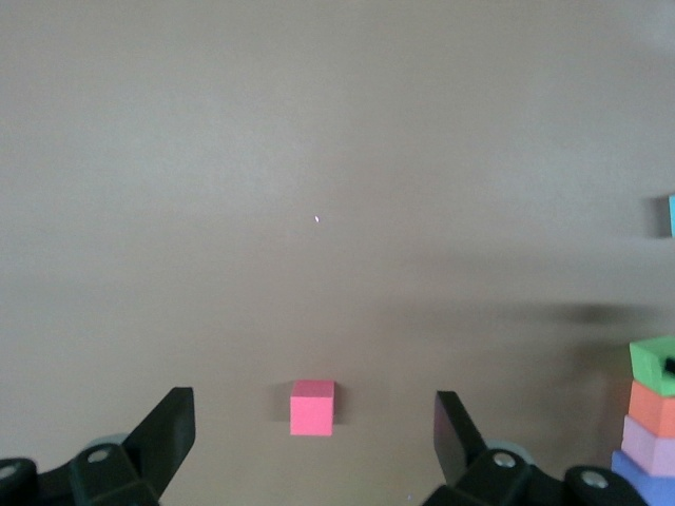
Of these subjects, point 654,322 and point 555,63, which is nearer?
point 555,63

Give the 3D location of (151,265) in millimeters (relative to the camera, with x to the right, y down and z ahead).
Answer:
(-288, 12, 620)

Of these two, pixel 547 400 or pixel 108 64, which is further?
pixel 547 400

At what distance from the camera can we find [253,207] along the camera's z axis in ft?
1.990

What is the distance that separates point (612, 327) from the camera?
24.72 inches

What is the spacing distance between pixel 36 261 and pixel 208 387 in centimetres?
32.6

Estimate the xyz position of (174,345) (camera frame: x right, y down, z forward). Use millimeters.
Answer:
(-260, 137, 636)

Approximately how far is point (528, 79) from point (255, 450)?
0.703 m

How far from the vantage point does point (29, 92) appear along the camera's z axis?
58.6cm

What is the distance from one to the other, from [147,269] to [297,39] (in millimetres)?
405

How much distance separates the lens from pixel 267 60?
1.898 feet

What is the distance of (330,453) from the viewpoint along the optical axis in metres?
0.659

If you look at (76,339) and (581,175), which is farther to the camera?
(76,339)

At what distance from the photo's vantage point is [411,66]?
22.77 inches

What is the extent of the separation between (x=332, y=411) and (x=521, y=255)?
364mm

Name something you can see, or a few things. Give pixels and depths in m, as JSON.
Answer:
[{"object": "pale purple-pink block", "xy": [649, 448], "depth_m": 0.596}, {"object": "green block", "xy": [656, 364], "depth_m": 0.579}, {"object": "purple block", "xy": [643, 480], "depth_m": 0.600}, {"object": "orange block", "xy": [654, 409], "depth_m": 0.592}]

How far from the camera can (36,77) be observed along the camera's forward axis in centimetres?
58.3

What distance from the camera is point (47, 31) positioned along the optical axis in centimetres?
57.5
